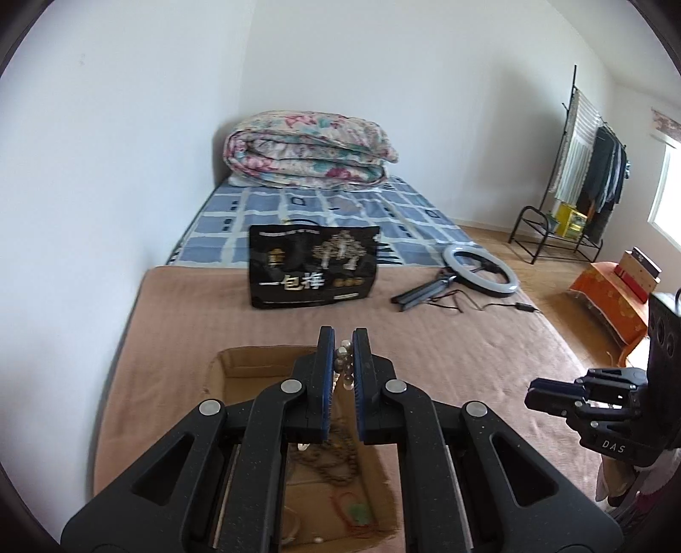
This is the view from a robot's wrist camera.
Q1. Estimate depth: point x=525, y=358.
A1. 42.4 cm

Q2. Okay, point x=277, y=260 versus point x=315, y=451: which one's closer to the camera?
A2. Point x=315, y=451

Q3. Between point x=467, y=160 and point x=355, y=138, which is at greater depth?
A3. Point x=467, y=160

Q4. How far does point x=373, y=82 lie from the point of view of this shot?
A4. 122.4 cm

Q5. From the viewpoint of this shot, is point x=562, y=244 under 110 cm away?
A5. No

